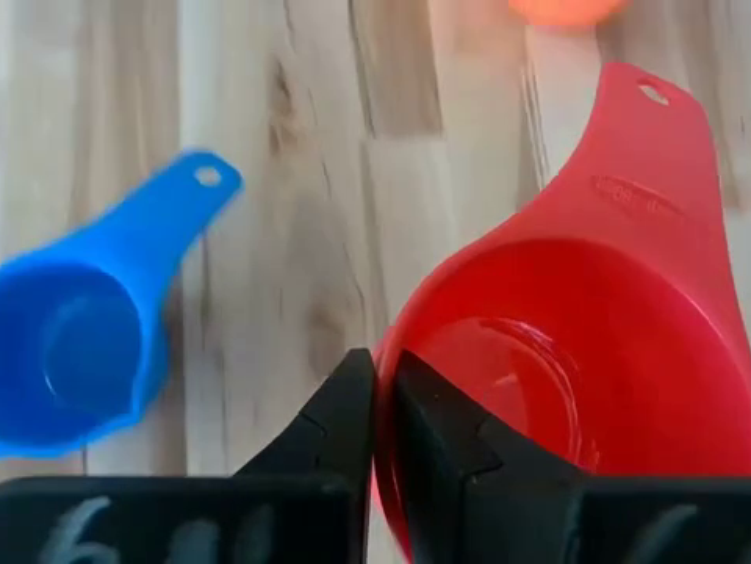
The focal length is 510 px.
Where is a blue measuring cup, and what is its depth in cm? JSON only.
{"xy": [57, 337], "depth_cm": 22.9}
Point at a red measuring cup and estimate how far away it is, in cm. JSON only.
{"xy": [571, 318], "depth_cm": 12.2}
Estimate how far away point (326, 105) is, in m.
0.259
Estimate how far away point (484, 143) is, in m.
0.257
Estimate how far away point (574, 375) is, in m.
0.127
